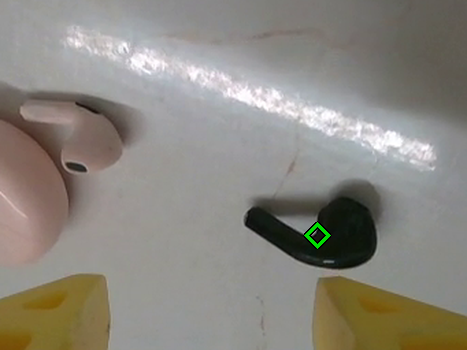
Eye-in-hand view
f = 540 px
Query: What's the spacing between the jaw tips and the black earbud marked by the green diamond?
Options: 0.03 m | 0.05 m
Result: 0.05 m
